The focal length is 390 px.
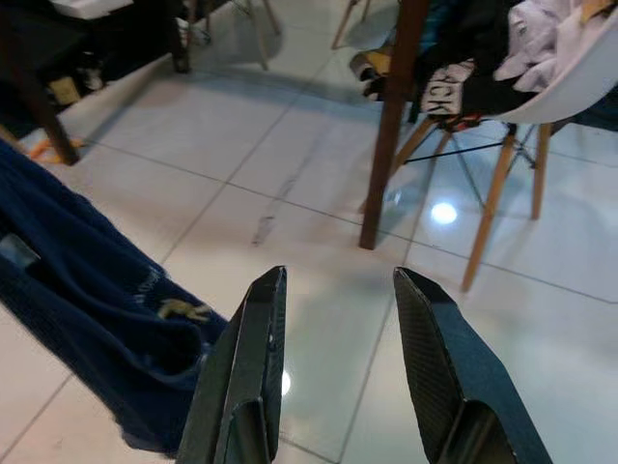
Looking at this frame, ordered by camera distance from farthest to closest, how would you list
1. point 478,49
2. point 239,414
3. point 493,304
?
point 493,304 → point 478,49 → point 239,414

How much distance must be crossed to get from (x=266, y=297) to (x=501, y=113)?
2.071 feet

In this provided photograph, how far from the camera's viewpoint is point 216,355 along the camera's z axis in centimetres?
7.8

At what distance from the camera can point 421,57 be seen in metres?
0.66

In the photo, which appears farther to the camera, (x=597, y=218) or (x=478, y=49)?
(x=597, y=218)

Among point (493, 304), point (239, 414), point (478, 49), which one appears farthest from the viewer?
point (493, 304)

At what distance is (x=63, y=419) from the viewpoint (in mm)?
755

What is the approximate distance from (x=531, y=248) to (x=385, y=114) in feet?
1.84

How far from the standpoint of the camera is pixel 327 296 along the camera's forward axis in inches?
35.77

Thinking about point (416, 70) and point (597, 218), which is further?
point (597, 218)

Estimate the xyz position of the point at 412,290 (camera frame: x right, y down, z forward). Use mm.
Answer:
(25, 14, 94)

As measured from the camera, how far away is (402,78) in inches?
25.78

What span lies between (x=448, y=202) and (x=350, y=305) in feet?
1.42

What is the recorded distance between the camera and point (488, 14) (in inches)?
22.90

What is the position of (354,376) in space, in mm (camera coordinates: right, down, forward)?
(93, 295, 798)

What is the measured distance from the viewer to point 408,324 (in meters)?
0.10

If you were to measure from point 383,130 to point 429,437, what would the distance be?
2.330ft

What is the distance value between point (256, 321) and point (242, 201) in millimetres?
1037

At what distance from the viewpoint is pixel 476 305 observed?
0.89m

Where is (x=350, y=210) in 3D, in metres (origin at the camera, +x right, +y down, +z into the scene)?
(0.113, -0.053, 1.079)

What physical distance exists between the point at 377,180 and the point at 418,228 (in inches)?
10.63

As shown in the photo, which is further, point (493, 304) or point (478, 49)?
point (493, 304)

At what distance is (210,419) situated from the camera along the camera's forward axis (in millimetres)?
66
